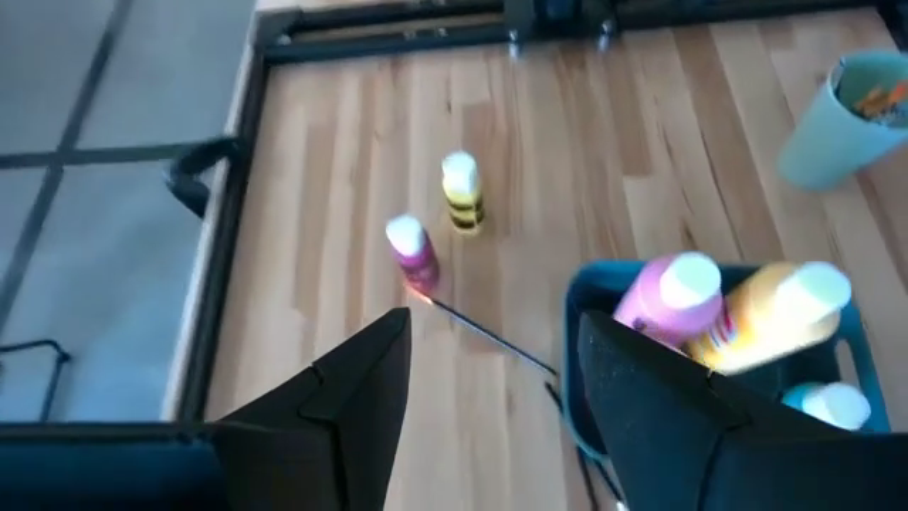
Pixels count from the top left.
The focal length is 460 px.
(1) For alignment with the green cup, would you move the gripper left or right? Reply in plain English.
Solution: Right, as far as I can tell.
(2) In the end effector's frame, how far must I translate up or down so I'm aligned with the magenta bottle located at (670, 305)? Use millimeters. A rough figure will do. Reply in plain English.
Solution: Move the gripper 60 mm down.
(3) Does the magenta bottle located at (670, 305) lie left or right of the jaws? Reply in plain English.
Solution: Confirmed: right.
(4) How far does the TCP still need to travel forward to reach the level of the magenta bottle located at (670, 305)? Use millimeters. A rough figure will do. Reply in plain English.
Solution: Still 143 mm.
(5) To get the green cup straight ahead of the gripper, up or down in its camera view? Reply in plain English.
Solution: Direction: up.
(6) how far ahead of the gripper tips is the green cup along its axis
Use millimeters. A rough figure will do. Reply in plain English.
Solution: About 296 mm.
